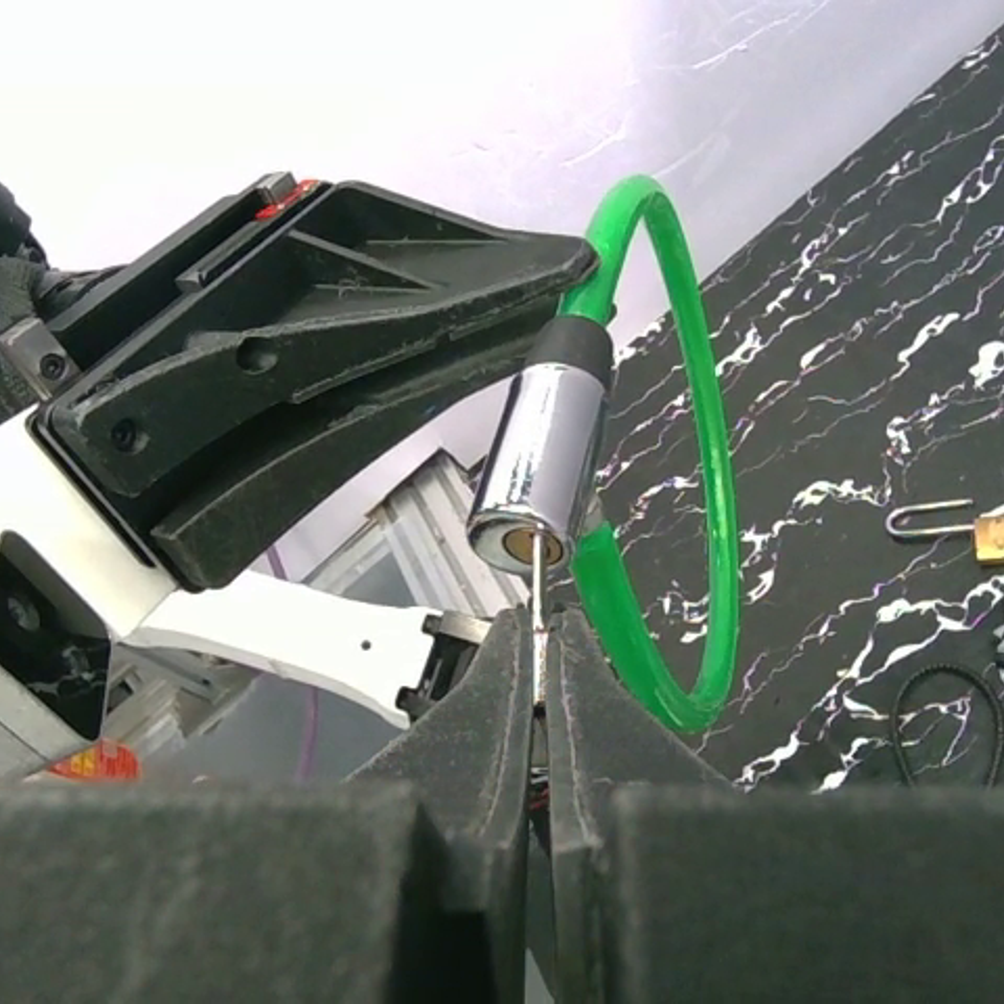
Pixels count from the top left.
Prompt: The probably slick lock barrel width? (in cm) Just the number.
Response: 2.0

